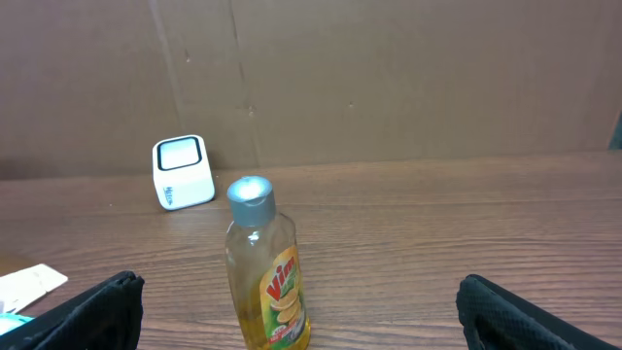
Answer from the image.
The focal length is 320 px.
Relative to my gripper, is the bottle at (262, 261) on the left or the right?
left
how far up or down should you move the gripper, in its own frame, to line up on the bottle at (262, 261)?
78 mm down
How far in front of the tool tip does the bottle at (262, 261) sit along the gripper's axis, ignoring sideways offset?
~105 mm
